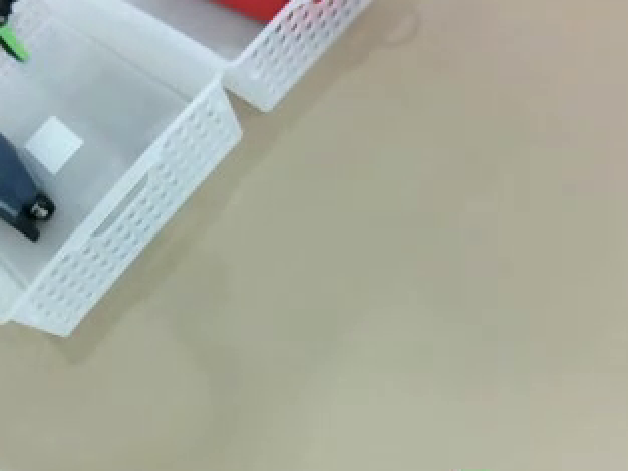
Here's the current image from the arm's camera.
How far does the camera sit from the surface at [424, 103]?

Depth: 48.5 cm.

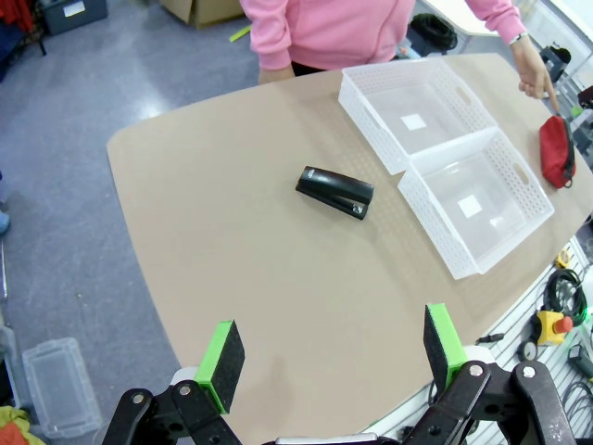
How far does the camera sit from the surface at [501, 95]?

Depth: 79.2 cm.

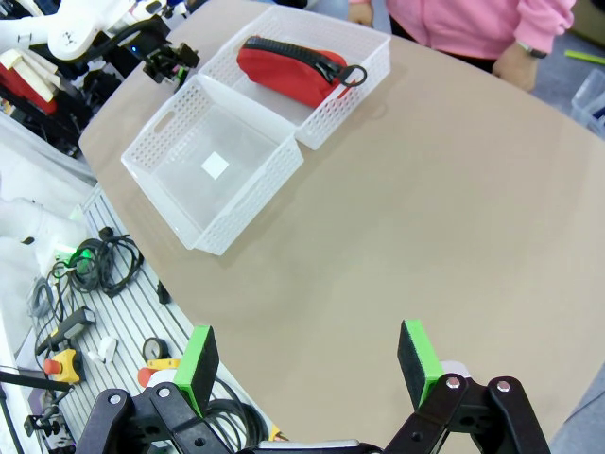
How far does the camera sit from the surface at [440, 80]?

Depth: 47.6 cm.

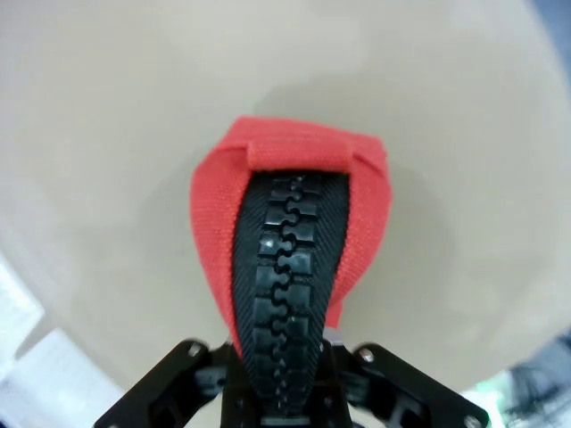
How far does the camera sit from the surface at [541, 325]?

Depth: 22.4 cm.

